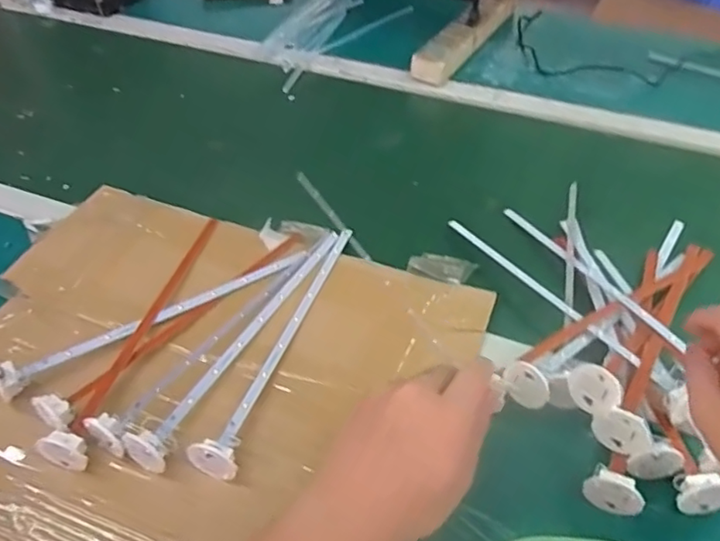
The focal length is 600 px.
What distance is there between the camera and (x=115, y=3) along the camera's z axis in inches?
42.31

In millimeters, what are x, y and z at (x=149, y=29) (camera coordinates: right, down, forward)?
(-372, -425, 1048)

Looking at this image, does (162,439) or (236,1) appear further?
(236,1)

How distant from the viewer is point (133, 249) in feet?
2.029

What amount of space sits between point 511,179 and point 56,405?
0.543m

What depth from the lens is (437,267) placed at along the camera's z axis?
0.604 meters

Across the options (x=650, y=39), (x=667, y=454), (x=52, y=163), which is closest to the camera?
(x=667, y=454)

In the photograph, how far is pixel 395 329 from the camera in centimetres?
54.5

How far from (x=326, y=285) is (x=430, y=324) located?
111 mm

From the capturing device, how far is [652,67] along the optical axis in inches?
35.41

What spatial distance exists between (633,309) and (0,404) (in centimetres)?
55.8

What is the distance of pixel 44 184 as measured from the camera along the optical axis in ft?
2.404

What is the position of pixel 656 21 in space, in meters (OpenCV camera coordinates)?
(1.144, -0.961, 2.298)

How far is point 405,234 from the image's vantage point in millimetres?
675

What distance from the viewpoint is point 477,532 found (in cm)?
39.1

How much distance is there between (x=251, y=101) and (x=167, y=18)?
0.410 meters

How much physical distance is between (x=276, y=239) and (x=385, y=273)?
0.124 metres

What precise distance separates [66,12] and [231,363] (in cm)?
90.0

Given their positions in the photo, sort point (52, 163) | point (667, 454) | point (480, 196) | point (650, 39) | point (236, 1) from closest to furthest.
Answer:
point (667, 454) → point (480, 196) → point (52, 163) → point (650, 39) → point (236, 1)

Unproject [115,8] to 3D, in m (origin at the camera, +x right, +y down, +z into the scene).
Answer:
(-0.439, -0.471, 1.070)

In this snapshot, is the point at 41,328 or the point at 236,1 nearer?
the point at 41,328

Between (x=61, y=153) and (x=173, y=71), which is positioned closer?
(x=61, y=153)

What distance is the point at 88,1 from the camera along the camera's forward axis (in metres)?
1.078
